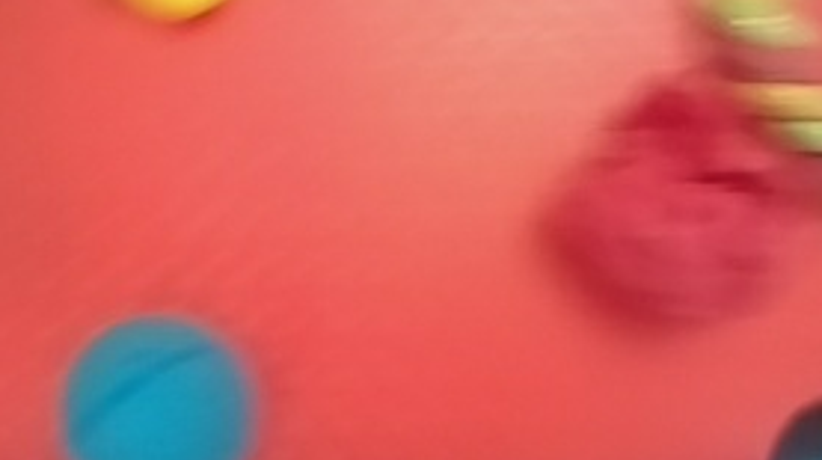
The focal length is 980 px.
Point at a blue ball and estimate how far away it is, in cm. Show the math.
Position in the image: (161, 405)
Opposite edges: (66, 415), (253, 415)
Apparent size = 253 - 66 = 187 px
Physical size ~ 3.7 cm
Depth = focal length * physical size / apparent size = 980 * 3.7 / 187 = 19.4 cm
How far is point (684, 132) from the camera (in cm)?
20.7
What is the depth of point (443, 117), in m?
0.23
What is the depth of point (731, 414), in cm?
22.7
